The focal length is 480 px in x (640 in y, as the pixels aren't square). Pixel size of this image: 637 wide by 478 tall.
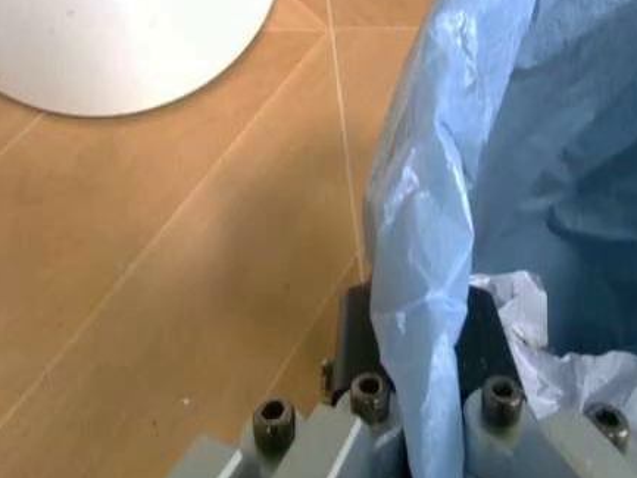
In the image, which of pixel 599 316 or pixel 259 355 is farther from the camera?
pixel 259 355

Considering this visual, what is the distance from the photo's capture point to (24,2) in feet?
1.253

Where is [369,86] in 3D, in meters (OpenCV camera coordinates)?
(0.056, -0.122, 0.513)

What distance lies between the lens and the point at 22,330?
1.342 ft

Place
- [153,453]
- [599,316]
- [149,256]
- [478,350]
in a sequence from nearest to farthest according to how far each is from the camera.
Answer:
1. [478,350]
2. [599,316]
3. [153,453]
4. [149,256]

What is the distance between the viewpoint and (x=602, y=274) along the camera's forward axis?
225 millimetres

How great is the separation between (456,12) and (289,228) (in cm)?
36.8

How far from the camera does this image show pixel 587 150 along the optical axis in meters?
0.192

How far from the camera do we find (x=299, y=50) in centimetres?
52.1

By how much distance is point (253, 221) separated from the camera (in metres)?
0.454

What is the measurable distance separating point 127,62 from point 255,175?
0.128 m

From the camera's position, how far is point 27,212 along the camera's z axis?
0.443m

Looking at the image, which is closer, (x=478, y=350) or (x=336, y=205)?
(x=478, y=350)

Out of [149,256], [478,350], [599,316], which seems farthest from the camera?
[149,256]

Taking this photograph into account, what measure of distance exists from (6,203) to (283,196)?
23.7cm

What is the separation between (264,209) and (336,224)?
6.8 centimetres

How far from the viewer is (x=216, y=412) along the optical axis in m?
0.397

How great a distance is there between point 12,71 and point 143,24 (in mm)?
127

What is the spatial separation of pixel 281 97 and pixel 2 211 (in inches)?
10.18

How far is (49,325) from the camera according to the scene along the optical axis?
16.21 inches

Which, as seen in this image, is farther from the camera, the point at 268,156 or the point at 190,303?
the point at 268,156

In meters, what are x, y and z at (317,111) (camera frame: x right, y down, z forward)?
(0.000, -0.098, 0.498)

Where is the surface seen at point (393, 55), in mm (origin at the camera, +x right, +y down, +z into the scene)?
(84, -151, 529)
